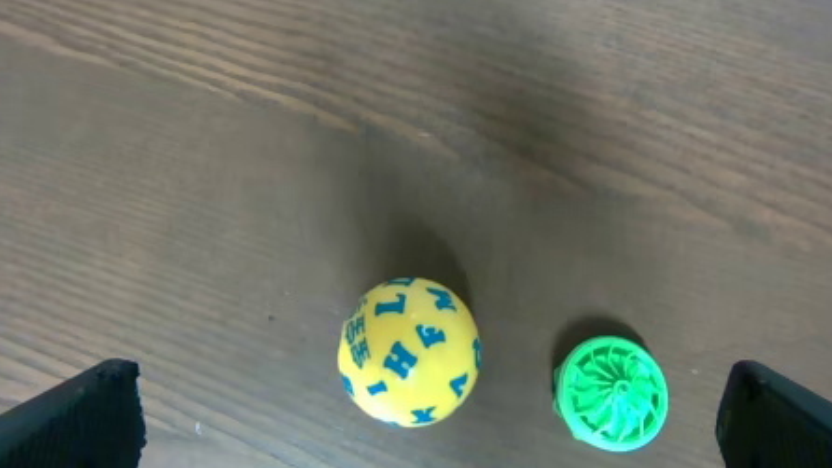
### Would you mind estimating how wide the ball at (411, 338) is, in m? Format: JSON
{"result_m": 0.062}

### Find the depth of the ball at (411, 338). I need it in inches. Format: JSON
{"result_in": 9.9}

